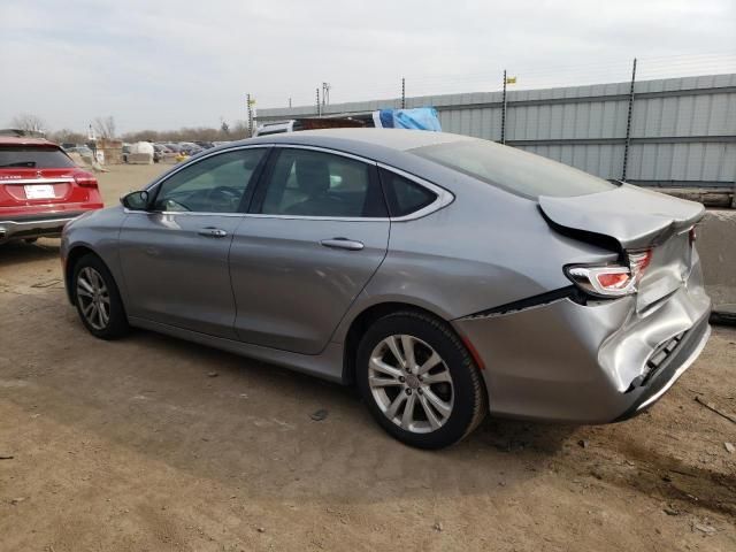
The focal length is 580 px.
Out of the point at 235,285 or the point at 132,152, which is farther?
the point at 132,152

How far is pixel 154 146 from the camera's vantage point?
2434 inches

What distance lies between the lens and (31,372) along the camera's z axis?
4.13m

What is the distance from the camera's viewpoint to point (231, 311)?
368 cm

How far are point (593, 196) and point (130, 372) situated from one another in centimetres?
323

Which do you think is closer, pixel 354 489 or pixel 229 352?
pixel 354 489

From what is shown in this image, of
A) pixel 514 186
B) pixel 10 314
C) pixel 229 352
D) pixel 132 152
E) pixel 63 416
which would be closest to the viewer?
pixel 514 186

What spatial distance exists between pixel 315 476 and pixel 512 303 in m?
1.26

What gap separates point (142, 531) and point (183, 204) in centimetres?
229

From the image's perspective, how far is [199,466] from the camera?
292 centimetres

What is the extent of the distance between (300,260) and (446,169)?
94cm

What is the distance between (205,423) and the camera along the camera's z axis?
3357 mm

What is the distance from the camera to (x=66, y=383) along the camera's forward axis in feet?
12.9

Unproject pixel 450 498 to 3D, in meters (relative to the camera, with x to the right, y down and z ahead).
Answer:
(0.37, 1.01, 2.64)

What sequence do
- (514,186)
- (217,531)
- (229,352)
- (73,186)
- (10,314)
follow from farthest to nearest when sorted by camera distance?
(73,186) → (10,314) → (229,352) → (514,186) → (217,531)

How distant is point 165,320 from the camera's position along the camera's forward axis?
13.7 ft

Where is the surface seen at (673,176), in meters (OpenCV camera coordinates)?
(6.35, -2.07, 12.12)

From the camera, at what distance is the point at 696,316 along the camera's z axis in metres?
3.06

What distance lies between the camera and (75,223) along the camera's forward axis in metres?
4.85

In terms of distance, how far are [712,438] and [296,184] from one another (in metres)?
2.67

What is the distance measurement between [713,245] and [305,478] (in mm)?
3994

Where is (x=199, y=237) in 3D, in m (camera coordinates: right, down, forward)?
(-1.10, -0.25, 3.81)

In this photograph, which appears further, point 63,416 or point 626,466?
point 63,416
